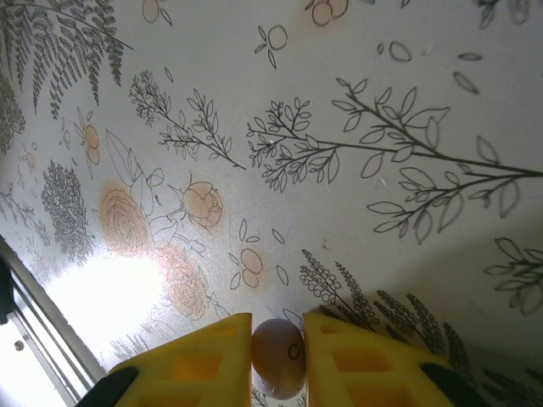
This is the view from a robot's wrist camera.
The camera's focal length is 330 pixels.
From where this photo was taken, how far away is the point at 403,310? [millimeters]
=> Approximately 79 mm.
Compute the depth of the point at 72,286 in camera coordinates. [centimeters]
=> Approximately 20.3 cm.
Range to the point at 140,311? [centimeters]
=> Approximately 15.8 cm.
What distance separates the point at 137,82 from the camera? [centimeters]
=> Approximately 11.9 cm.
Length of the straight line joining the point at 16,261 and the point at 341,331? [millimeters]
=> Approximately 299 mm.
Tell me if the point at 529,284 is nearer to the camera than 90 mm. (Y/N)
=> Y.
